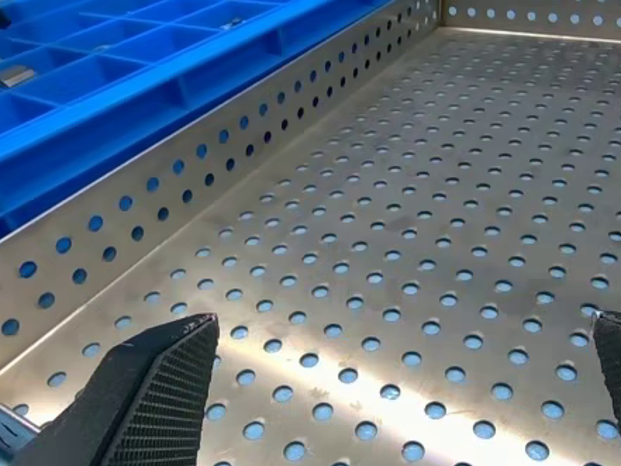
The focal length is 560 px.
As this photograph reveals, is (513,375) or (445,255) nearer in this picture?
(513,375)

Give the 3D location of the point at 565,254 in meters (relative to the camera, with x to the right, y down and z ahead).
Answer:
(0.103, 0.008, 0.221)

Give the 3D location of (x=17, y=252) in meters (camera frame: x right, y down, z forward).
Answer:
(-0.102, 0.007, 0.203)

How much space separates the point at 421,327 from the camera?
0.20m

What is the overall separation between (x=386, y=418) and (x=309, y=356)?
0.125ft

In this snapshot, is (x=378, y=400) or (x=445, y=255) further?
(x=445, y=255)

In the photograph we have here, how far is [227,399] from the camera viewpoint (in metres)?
0.18

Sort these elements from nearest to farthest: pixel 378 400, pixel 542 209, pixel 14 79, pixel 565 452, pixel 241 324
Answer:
pixel 565 452, pixel 378 400, pixel 241 324, pixel 542 209, pixel 14 79

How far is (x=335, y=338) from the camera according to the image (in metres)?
0.20

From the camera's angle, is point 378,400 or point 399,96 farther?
point 399,96

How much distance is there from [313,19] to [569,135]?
166mm

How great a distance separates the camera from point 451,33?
45.3 cm

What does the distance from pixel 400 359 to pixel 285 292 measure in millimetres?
57

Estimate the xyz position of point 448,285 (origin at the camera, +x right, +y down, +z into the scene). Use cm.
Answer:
(5.4, 2.0, 21.5)

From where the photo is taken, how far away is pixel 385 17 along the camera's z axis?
0.39 metres

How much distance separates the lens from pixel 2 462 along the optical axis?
0.600ft

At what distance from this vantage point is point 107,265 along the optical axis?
23.8 centimetres

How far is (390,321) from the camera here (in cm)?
20.4

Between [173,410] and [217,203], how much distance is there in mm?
209

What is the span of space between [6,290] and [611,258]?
0.23 m

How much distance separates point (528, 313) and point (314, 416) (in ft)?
0.28

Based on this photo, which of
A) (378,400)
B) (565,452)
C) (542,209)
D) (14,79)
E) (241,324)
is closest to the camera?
(565,452)

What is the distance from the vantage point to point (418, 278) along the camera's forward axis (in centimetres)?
22.1
